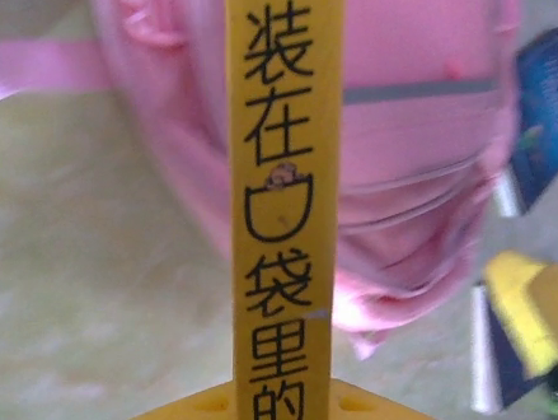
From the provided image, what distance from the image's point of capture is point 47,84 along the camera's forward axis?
23.0cm

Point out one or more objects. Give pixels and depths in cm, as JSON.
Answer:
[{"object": "student bag", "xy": [418, 105], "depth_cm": 32.2}, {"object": "yellow book", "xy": [286, 167], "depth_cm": 5.3}]

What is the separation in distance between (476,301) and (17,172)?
43.4 cm

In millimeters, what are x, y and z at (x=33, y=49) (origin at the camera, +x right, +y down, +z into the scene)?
(-111, -73, 225)

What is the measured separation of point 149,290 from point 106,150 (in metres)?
0.078

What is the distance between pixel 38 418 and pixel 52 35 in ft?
0.602

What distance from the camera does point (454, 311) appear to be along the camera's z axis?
47.7 centimetres

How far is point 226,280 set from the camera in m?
0.305

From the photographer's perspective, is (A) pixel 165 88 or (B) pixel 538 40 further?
(B) pixel 538 40

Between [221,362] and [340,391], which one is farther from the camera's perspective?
[221,362]

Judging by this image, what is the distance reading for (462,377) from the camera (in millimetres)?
489

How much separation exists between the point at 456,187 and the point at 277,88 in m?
0.350

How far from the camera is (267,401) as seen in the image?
58 mm

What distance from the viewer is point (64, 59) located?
236 millimetres

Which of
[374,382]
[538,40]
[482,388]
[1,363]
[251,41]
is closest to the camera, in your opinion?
[251,41]

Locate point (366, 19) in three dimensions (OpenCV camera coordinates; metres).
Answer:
(0.052, -0.112, 0.296)

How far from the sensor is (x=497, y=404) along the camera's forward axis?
503mm

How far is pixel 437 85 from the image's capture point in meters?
0.335
